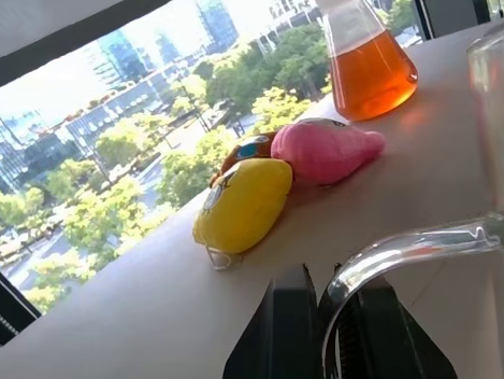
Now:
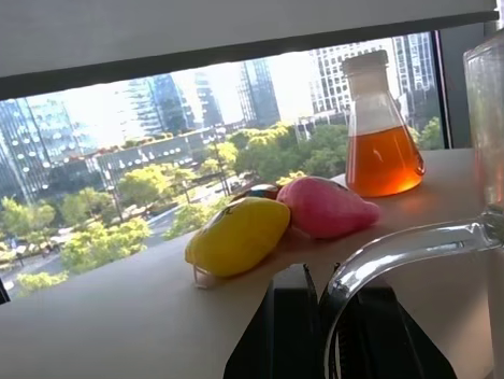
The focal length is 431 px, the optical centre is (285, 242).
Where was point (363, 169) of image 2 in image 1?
[352, 91]
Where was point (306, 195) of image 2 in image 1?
[304, 144]
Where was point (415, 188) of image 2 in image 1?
[411, 99]
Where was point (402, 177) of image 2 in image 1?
[395, 89]
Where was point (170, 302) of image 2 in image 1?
[193, 290]
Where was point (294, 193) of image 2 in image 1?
[290, 144]
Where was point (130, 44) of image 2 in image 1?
[62, 2]
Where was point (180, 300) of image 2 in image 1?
[203, 287]
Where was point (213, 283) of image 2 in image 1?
[230, 262]
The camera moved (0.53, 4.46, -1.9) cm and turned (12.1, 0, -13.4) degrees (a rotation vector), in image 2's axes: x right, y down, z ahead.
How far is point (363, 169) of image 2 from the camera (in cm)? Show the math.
In image 1: (352, 91)
Lens distortion: small
With the camera's turn undone = (352, 91) rotated by (-12.1, 0, 13.4) degrees = (370, 205)
Disparity in y = 205 - 169 = 36 px
Pixels from centre = 205 - 242 = -37 px
Depth = (focal length × move down - pixels from centre × move ahead) / disparity = (431 × 4.46 - (-37) × (-1.9)) / 36 = (1922.26 - 70.3) / 36 = 1851.96 / 36 = 51.4 cm
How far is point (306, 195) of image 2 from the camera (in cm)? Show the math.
In image 1: (304, 144)
Lens distortion: small
With the camera's turn undone = (304, 144) rotated by (-12.1, 0, 13.4) degrees = (315, 243)
Disparity in y = 243 - 195 = 48 px
Pixels from centre = 243 - 242 = 1 px
Depth = (focal length × move down - pixels from centre × move ahead) / disparity = (431 × 4.46 - 1 × (-1.9)) / 48 = (1922.26 - (-1.9)) / 48 = 1924.16 / 48 = 40.1 cm
